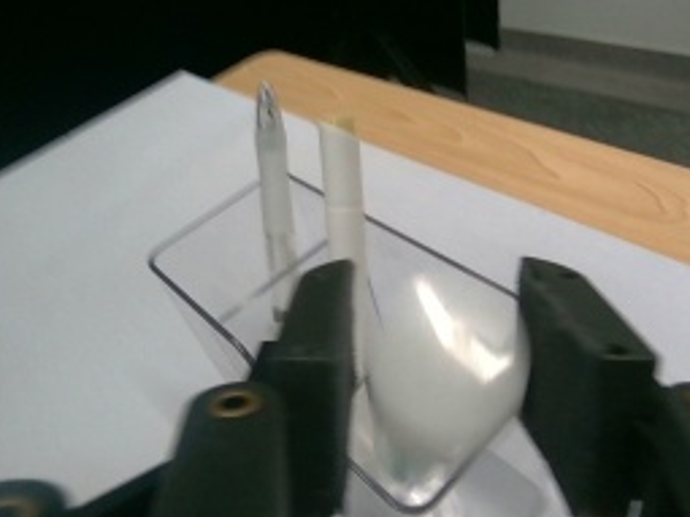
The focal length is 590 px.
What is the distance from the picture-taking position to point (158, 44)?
1.006 metres

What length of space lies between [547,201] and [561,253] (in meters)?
0.071

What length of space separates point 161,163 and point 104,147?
2.87 inches

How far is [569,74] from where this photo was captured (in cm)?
162.0

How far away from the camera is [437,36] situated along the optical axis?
1345 millimetres

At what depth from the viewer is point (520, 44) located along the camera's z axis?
1.750 m

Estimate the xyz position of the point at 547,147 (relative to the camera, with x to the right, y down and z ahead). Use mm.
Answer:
(139, -76, 396)

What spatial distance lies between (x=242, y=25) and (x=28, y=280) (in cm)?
88.0

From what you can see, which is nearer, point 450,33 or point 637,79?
point 450,33

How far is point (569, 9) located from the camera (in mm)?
1577

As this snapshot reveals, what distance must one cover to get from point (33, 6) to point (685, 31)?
4.560 feet

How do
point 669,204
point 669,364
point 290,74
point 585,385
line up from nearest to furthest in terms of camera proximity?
1. point 585,385
2. point 669,364
3. point 669,204
4. point 290,74

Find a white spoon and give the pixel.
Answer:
(447,358)

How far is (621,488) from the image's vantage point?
73mm

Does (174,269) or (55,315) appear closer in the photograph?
(174,269)

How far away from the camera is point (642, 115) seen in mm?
1415

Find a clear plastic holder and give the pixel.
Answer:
[217,282]

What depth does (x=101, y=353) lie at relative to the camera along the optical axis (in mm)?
322

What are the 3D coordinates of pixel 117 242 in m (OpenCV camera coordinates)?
(-0.148, -0.010, 0.393)
